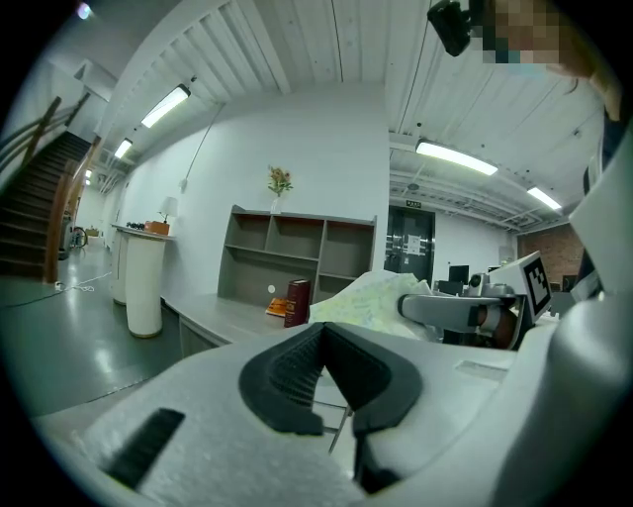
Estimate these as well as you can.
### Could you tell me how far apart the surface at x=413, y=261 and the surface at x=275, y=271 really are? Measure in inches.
134.9 inches

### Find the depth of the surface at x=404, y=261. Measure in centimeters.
325.9 centimeters

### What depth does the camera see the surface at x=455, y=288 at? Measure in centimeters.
227.5 centimeters

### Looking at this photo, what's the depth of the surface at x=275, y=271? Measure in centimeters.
89.9 centimeters

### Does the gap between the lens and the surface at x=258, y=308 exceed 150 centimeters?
no

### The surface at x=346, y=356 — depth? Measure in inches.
3.2 inches

